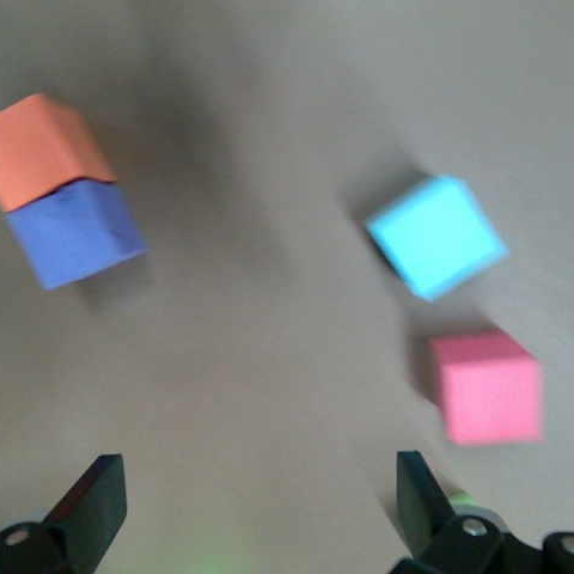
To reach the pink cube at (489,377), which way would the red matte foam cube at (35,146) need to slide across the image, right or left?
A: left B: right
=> B
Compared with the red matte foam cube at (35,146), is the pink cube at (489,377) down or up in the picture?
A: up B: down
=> B
